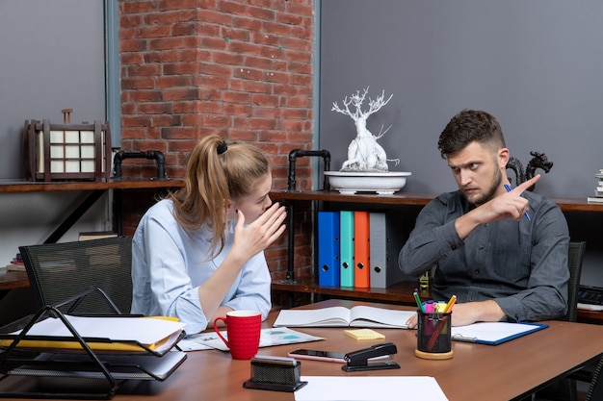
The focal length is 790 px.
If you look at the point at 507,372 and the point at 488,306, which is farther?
the point at 488,306

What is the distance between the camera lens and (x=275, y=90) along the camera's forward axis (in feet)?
13.1

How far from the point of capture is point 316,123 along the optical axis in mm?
4258

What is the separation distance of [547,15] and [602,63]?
1.10ft

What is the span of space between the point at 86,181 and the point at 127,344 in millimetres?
1949

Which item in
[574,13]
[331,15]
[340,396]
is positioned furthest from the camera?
[331,15]

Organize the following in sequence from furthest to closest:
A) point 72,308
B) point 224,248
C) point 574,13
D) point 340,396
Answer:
point 574,13 → point 224,248 → point 72,308 → point 340,396

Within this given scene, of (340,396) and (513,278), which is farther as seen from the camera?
(513,278)

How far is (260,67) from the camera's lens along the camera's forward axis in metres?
3.88

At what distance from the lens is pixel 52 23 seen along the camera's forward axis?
355 cm

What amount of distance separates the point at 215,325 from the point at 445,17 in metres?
2.47

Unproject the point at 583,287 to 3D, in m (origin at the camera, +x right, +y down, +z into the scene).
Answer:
(1.14, 0.35, 3.20)

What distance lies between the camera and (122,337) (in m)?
1.55

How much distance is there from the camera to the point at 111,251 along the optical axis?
2385 millimetres

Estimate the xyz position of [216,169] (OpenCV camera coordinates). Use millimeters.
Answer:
(-231, -84, 2148)

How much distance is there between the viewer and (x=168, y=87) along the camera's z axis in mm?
3709

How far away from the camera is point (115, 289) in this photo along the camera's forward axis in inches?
93.5

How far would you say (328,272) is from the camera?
12.3ft

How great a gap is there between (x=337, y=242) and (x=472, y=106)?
91 centimetres

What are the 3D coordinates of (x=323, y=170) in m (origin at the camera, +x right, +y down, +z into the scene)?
(0.12, -0.16, 4.23)

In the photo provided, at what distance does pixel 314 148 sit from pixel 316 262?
62cm

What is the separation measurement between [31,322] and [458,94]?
8.94 ft

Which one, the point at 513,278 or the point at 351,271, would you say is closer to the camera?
the point at 513,278
